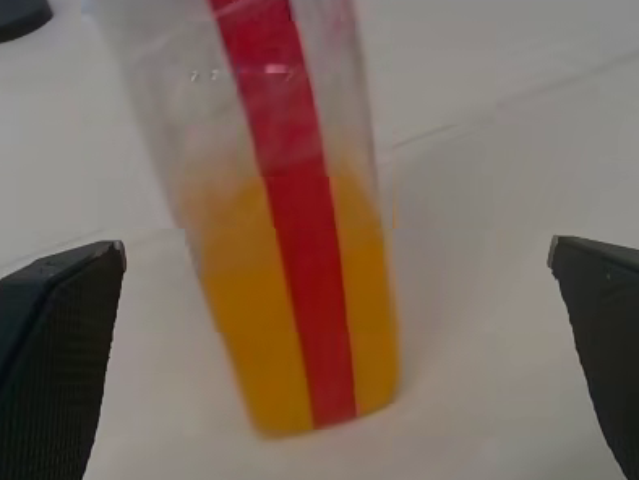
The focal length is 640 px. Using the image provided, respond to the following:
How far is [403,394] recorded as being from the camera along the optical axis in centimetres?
16.1

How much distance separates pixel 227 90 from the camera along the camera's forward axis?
10.6 cm

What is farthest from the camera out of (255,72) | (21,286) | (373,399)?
(373,399)

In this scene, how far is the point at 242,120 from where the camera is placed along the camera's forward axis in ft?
0.356

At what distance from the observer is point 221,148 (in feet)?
0.362

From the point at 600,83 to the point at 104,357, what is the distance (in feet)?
0.758

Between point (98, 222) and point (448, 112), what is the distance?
0.468ft

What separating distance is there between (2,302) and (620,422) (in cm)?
7.9

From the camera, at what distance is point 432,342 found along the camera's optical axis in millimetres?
172

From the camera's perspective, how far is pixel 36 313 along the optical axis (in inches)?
2.80

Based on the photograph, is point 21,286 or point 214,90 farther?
point 214,90

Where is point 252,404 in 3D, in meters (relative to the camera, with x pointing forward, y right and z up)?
(0.148, -0.016, -0.038)

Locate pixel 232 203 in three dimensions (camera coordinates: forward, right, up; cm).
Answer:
(11.6, -1.6, 0.7)

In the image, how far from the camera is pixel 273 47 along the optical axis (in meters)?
0.104

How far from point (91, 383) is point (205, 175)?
42 millimetres

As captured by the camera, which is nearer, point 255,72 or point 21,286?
point 21,286

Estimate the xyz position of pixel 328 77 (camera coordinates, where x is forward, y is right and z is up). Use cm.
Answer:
(10.8, 0.1, 2.8)

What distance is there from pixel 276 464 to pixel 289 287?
0.049m

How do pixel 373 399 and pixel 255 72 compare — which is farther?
pixel 373 399

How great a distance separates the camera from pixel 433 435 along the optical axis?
0.152 metres

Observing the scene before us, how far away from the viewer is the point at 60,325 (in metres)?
0.076

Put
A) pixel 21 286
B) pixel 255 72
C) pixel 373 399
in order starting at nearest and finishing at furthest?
pixel 21 286
pixel 255 72
pixel 373 399

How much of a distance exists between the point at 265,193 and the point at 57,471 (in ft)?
0.193
